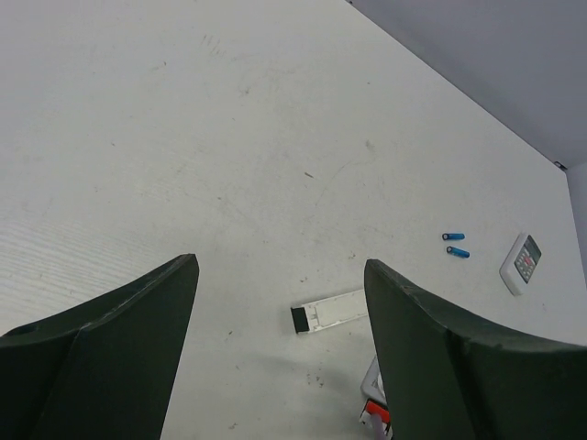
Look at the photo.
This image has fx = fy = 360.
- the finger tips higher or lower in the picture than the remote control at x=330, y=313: higher
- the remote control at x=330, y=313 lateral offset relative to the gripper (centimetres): right by 4.4
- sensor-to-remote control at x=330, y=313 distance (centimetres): 37.4
